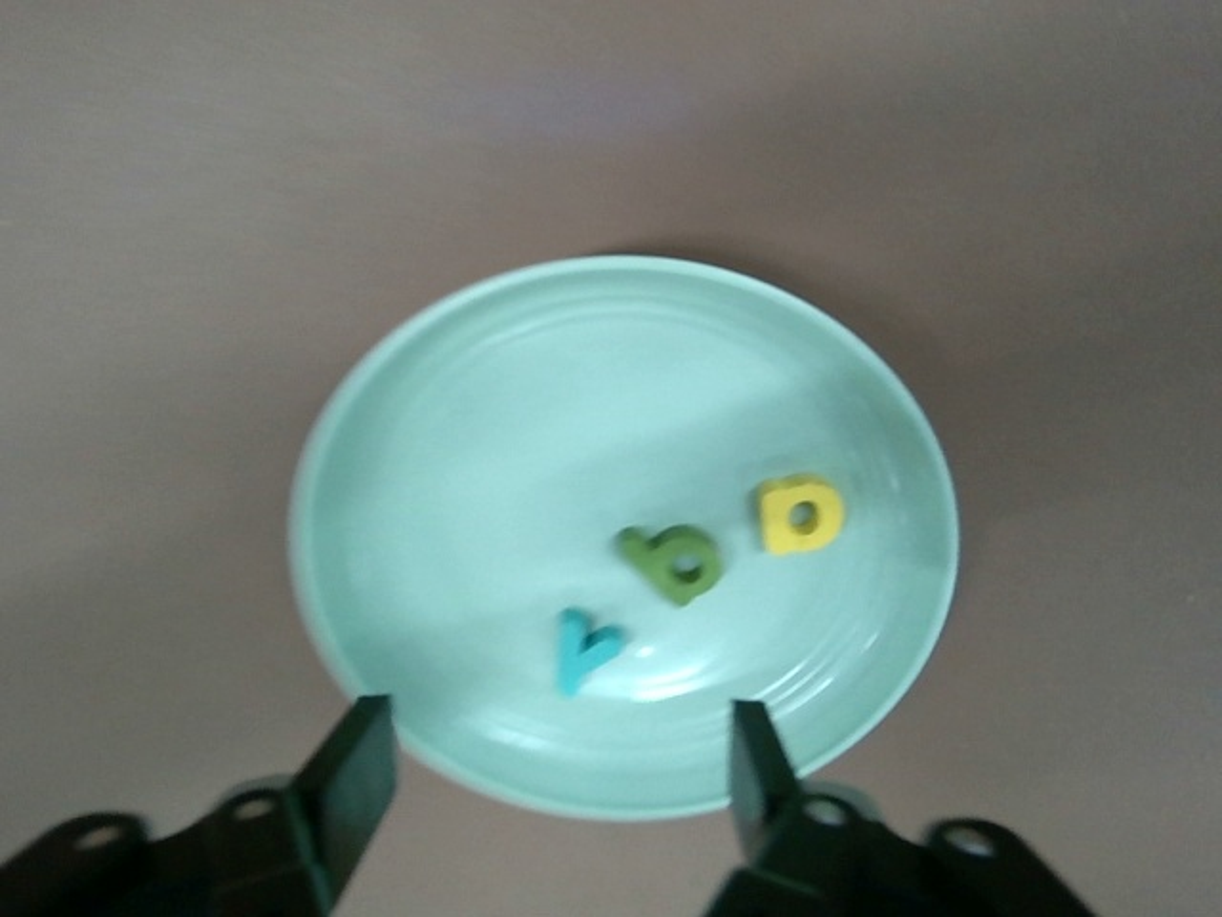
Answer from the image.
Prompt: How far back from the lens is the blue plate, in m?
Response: 0.222 m

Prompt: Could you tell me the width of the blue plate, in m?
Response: 0.196 m

